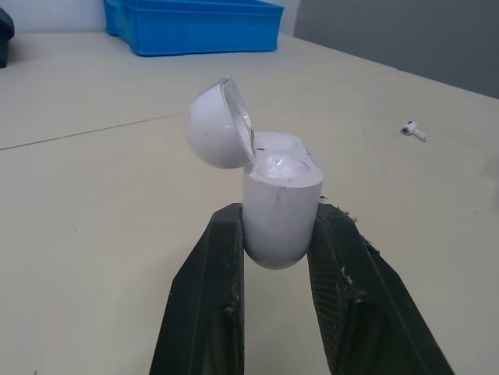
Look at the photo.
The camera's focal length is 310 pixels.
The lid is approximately 0.018 m in width.
